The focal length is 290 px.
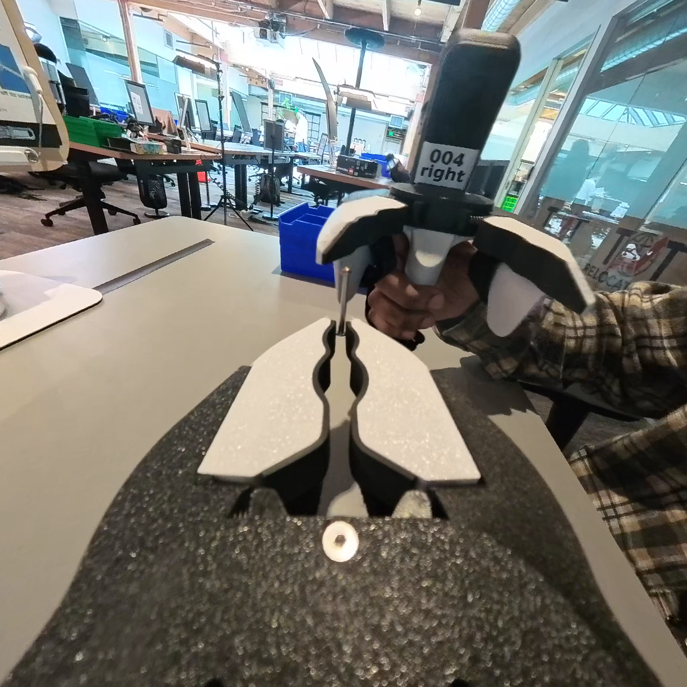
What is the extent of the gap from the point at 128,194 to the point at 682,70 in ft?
17.706

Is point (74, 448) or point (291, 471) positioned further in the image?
point (74, 448)

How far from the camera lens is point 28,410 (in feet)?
0.767

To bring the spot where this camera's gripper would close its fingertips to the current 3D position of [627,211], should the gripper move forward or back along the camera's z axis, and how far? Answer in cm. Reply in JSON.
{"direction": "forward", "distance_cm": 210.3}

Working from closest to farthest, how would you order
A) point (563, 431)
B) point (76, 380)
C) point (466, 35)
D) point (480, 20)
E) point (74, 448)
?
point (466, 35) < point (74, 448) < point (76, 380) < point (563, 431) < point (480, 20)

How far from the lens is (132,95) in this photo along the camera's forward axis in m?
2.551

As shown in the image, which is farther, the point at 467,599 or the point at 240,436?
the point at 240,436

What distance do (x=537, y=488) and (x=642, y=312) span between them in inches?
13.78

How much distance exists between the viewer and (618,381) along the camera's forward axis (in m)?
0.309

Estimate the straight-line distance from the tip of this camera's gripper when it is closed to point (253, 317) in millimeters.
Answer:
300

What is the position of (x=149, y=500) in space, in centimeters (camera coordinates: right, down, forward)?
(-3.9, 3.2, 5.8)

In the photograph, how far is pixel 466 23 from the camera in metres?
2.895

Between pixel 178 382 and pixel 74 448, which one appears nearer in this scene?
pixel 74 448

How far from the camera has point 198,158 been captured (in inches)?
93.53

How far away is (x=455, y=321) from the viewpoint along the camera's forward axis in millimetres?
296

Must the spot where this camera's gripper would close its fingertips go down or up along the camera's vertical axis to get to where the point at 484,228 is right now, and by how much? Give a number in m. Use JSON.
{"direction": "up", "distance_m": 0.058}

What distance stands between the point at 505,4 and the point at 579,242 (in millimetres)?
2973

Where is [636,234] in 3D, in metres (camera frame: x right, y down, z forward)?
(2.199, -0.818, 2.164)

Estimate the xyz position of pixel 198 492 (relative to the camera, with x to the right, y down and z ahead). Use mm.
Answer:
(-30, 31, 60)

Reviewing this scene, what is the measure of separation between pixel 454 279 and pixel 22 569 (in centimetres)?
32.6

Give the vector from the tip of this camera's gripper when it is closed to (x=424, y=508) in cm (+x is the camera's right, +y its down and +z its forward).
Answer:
(1.7, 4.3, -8.6)

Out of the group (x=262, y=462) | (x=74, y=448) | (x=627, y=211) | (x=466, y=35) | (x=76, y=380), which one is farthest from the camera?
(x=627, y=211)

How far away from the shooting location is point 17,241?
2070 mm

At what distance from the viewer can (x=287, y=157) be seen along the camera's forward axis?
4362mm

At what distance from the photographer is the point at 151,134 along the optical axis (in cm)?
261.9

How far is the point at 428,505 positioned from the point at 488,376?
0.370 metres

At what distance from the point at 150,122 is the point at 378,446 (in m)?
3.903
